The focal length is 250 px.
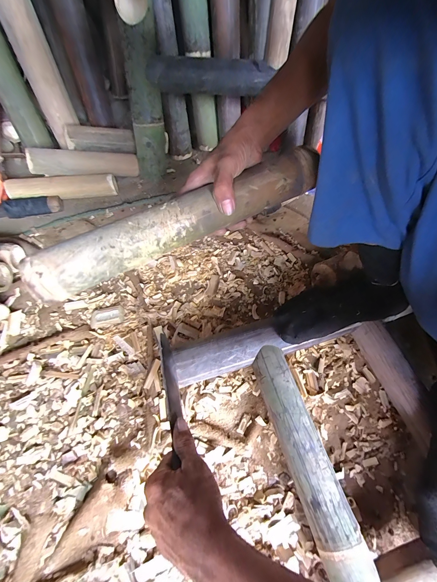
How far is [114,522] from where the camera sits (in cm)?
35.9

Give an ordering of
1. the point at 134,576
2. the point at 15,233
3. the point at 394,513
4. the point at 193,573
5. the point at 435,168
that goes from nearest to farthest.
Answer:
1. the point at 435,168
2. the point at 193,573
3. the point at 134,576
4. the point at 394,513
5. the point at 15,233

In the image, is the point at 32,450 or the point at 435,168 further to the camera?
the point at 32,450

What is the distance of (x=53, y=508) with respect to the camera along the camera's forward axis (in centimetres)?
36.4

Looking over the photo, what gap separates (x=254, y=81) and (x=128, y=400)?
70.5 cm

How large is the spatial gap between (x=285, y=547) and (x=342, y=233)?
44.8 cm

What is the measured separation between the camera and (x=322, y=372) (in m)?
0.480

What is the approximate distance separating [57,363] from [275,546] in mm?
468

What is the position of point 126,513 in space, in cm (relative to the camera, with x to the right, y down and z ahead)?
(-13.8, 33.2, 36.7)

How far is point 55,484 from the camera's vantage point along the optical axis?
378 millimetres

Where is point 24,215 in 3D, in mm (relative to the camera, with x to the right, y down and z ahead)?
(-486, -190, 615)

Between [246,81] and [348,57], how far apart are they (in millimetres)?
457

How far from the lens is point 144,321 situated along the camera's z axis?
0.510 metres

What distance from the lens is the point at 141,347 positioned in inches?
19.31

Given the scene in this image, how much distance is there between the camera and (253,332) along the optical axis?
0.437m

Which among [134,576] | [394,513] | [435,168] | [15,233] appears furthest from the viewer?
[15,233]

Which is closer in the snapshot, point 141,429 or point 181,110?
point 141,429

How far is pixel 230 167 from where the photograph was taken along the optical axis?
307 millimetres

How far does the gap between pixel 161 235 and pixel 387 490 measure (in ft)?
1.713

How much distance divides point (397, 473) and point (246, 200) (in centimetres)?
49.6

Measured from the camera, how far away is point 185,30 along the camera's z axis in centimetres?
58.0

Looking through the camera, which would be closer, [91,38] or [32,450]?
[32,450]

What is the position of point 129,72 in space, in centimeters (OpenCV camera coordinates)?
(-19.5, -48.1, 54.1)
